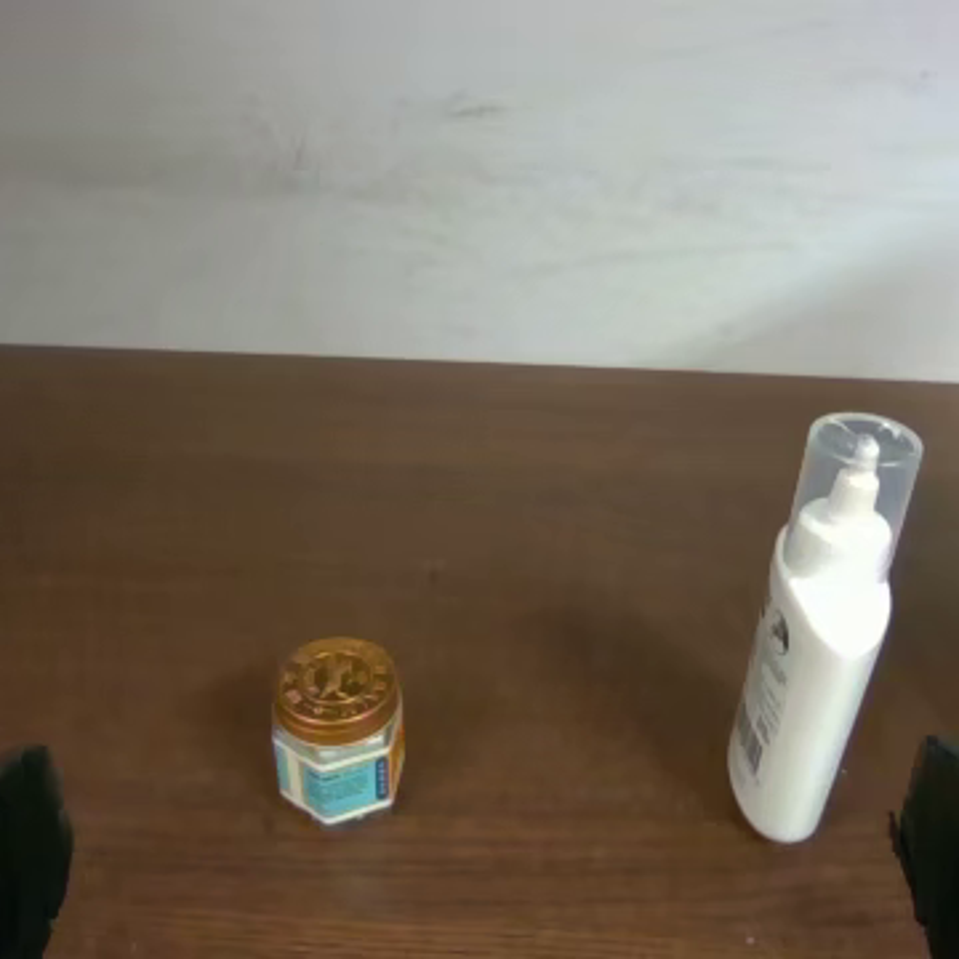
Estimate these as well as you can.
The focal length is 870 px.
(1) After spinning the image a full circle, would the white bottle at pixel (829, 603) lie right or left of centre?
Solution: Right
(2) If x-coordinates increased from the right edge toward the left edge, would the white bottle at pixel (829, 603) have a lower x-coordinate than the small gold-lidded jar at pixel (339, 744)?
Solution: Yes
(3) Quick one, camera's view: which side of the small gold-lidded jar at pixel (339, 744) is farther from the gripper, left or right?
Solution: Left
